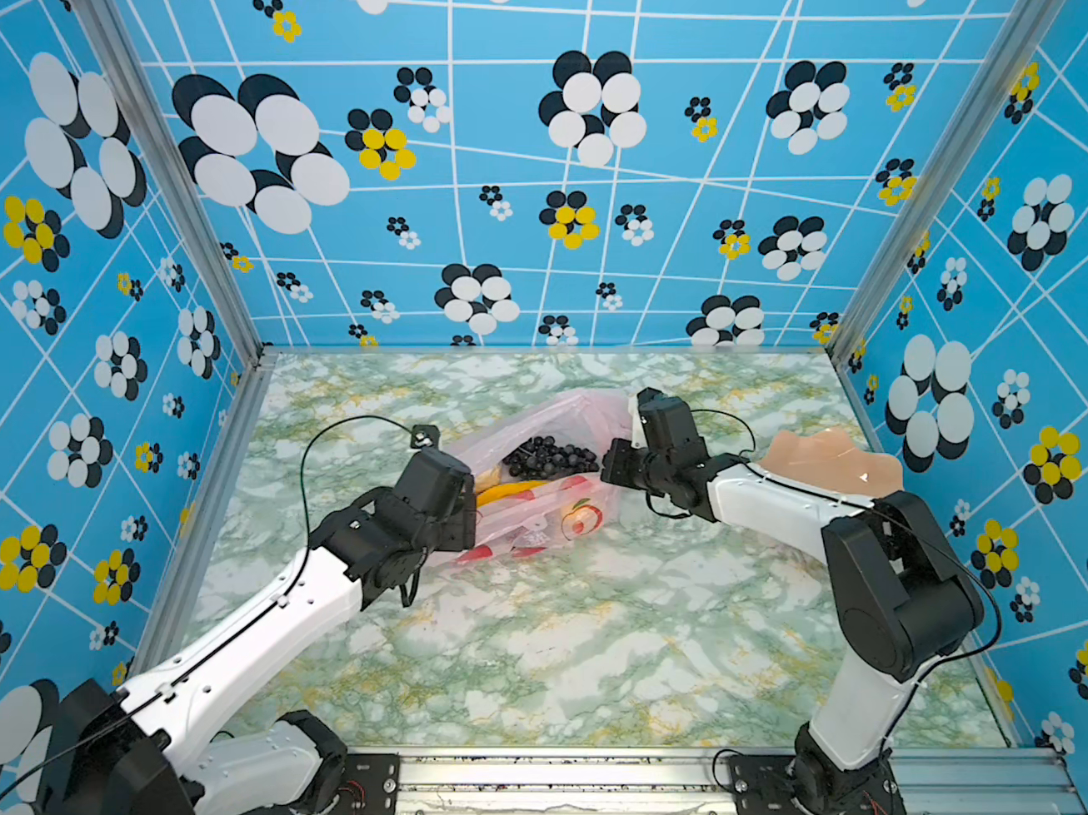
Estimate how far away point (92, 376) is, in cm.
80.8
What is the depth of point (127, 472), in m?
0.878
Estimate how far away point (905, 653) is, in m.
0.478
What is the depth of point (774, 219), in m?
1.043
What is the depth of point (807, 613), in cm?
89.3
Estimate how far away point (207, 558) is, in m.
0.959
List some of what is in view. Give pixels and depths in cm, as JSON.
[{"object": "aluminium base rail", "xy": [677, 814], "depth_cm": 73.5}]
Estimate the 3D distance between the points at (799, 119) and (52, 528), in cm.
114.7
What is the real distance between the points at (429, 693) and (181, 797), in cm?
44.1
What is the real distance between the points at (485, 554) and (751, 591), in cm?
40.2
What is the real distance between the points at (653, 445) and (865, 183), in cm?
59.9
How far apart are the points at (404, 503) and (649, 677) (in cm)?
47.1
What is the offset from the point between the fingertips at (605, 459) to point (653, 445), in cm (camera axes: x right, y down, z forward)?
3.2, -3.5, -18.6
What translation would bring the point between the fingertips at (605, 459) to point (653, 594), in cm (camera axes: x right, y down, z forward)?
6.2, 19.5, -6.1
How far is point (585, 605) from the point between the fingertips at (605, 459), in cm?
22.4
